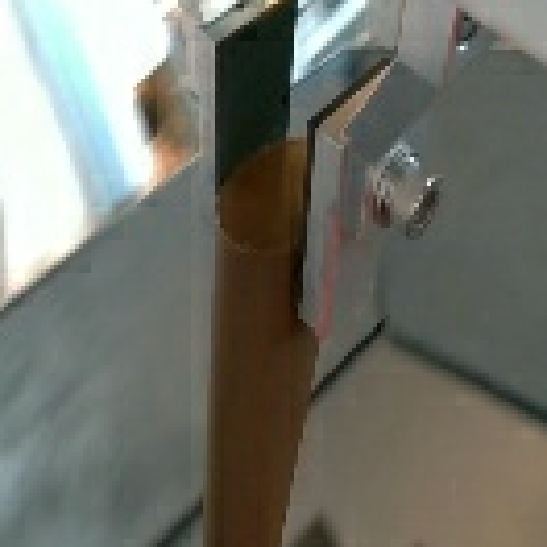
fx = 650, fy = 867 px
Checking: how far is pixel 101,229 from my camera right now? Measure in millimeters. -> 601 mm
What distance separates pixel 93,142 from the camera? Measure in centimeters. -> 65.5 cm
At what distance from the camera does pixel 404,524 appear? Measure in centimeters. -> 46.3 cm
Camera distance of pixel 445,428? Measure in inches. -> 20.3 in
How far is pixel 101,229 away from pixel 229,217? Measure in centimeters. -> 48.2 cm
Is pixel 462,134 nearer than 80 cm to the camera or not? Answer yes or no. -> Yes
